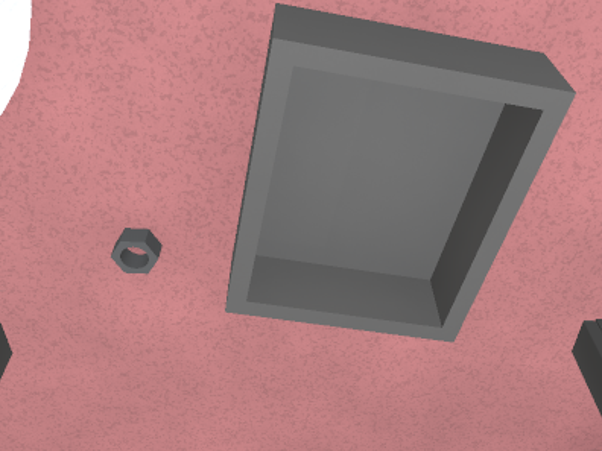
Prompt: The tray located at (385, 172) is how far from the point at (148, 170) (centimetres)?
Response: 8.6 centimeters

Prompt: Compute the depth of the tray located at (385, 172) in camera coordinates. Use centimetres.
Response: 22.6 centimeters

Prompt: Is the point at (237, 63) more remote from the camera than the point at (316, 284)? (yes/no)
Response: no

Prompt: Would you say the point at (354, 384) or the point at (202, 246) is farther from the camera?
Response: the point at (354, 384)

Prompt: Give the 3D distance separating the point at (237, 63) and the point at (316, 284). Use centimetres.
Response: 9.0 centimeters

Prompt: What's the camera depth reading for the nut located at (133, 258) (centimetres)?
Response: 25.0 centimeters

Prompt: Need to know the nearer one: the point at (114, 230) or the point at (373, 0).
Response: the point at (373, 0)

